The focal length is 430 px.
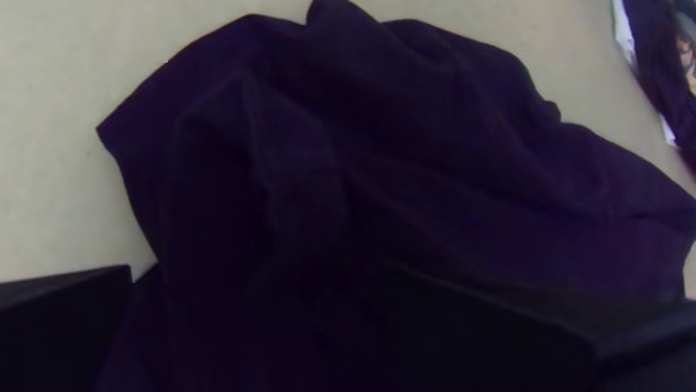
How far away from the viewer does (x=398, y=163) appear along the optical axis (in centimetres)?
21.2

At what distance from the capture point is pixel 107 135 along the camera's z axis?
16.0cm

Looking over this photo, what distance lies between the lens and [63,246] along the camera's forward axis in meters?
0.158

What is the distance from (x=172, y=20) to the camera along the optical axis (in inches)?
7.65

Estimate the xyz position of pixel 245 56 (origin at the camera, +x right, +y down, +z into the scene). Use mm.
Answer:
(-44, -62, 182)

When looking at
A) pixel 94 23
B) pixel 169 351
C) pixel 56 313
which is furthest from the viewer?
pixel 94 23

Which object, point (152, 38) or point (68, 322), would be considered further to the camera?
point (152, 38)

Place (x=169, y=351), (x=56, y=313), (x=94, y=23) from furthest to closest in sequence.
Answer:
(x=94, y=23) → (x=169, y=351) → (x=56, y=313)

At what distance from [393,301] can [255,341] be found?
0.078 m

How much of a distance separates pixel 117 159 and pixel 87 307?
10.2 centimetres

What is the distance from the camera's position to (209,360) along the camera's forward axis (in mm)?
153

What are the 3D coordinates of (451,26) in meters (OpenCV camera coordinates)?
(0.076, -0.114, 0.279)

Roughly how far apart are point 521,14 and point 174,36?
27.9 centimetres

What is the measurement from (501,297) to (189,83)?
150mm

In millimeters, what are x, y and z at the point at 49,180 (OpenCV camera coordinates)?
(-131, -5, 158)

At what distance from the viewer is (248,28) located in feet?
0.602

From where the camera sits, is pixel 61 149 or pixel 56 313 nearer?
pixel 56 313

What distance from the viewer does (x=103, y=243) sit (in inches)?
6.55

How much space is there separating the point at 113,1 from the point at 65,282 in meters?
0.175

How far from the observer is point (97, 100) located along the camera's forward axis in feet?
0.567

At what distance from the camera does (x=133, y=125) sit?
16.1 cm

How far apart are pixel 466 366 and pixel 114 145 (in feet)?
0.508

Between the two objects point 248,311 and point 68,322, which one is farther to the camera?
point 248,311
